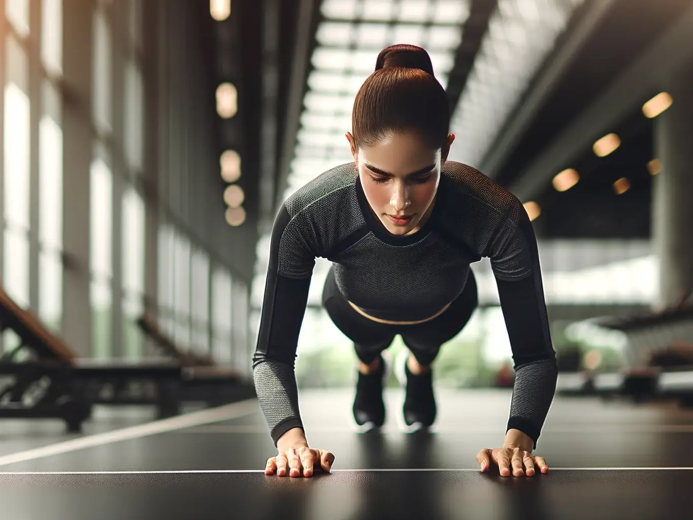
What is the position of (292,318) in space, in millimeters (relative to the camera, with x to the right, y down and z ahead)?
(-150, 163, 2294)

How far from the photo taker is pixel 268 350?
7.43ft

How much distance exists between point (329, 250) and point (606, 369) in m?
27.7

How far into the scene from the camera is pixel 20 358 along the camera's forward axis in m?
9.47

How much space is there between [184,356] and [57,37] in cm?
427

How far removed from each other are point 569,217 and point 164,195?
18.4 metres

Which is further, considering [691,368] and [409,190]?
[691,368]

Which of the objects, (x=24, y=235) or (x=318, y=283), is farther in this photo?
(x=318, y=283)

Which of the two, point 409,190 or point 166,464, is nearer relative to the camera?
point 409,190

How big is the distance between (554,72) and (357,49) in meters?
3.95

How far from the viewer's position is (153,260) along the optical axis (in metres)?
14.7

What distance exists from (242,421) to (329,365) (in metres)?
23.9

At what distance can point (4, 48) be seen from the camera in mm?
8294

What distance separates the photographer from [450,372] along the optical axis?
29.9m

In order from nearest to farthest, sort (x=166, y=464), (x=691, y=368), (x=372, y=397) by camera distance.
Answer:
(x=166, y=464) < (x=372, y=397) < (x=691, y=368)

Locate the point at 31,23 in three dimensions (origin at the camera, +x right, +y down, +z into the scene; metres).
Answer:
(-3.42, -2.57, 9.09)

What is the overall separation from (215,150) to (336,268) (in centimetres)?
2230

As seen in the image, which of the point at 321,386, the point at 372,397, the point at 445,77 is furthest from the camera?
the point at 321,386

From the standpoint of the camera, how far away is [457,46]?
16.3 m

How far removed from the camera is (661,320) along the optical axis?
10813mm

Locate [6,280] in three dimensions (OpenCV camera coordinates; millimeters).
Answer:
(-3345, 198, 8261)

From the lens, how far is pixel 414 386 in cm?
399

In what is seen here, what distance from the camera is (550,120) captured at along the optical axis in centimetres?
1953
